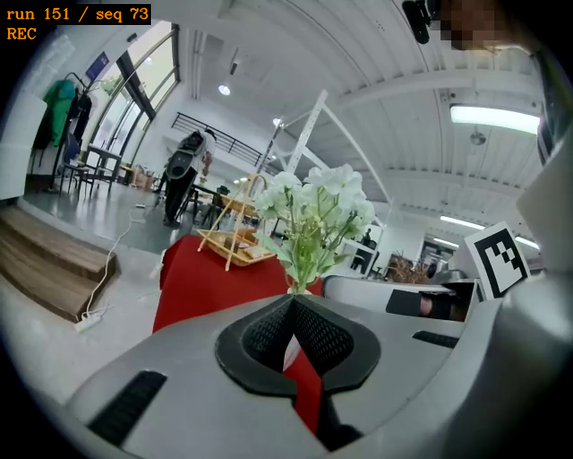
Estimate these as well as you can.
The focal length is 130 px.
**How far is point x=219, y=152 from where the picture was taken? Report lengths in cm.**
I'd estimate 481 cm.

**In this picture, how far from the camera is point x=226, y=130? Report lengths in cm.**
Maybe 463 cm.

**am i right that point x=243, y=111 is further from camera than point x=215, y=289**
Yes.

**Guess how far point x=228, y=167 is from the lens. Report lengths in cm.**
Around 526 cm.

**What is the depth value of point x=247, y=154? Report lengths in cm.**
Depth: 554 cm.

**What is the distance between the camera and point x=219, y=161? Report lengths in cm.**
Point x=219, y=161 sits about 501 cm away.

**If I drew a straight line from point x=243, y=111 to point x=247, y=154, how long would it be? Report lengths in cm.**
The distance is about 194 cm.

